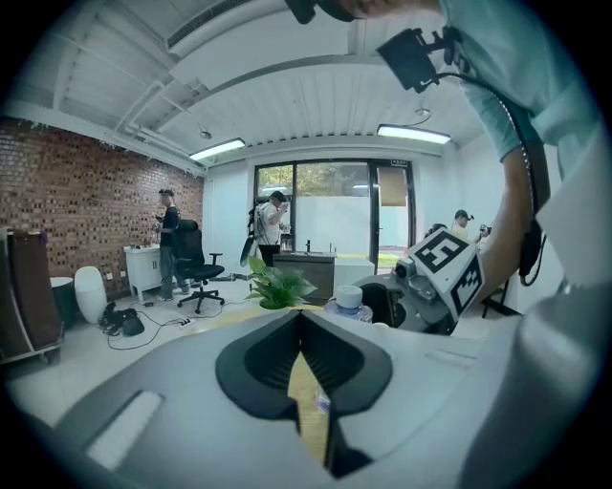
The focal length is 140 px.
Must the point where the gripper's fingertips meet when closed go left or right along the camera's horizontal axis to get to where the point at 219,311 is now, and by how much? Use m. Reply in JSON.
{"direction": "left", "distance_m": 1.115}

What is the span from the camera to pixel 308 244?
2218 millimetres

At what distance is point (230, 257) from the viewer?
3.13 meters

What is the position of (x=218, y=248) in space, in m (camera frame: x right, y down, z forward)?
(-2.054, 0.129, 3.170)

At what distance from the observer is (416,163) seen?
2373mm

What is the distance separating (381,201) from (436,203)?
118.8 centimetres

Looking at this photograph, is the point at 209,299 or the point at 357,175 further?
the point at 357,175

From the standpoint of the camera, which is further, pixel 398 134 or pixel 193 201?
pixel 193 201

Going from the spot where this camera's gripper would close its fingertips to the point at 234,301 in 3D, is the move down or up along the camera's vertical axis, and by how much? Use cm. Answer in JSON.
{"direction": "down", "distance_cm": 82.9}

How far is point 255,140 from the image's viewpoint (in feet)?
8.34

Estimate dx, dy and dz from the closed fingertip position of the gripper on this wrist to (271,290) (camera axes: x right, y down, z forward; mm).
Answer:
(-101, 80, 279)

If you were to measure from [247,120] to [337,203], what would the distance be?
2.32m

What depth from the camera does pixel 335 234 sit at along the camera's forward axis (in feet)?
9.78

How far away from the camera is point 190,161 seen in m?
2.57

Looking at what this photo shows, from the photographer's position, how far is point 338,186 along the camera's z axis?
2917mm

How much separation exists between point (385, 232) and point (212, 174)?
4306 mm

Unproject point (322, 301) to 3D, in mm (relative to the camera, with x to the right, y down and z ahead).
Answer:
(236, 741, 1760)

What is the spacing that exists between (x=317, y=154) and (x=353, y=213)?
4.818 ft

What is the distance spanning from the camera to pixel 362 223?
2.87 meters

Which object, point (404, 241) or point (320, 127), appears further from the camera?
point (404, 241)

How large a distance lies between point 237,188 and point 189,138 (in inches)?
58.33

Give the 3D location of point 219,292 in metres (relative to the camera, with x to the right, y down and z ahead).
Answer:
(-1.478, 0.864, 2.242)

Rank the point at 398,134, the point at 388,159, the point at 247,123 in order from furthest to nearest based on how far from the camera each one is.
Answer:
the point at 388,159
the point at 247,123
the point at 398,134

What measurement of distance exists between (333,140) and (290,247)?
2388 mm

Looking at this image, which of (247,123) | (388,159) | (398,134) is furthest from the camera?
(388,159)

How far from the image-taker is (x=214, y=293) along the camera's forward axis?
2.10m

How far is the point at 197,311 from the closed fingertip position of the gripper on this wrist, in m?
2.11
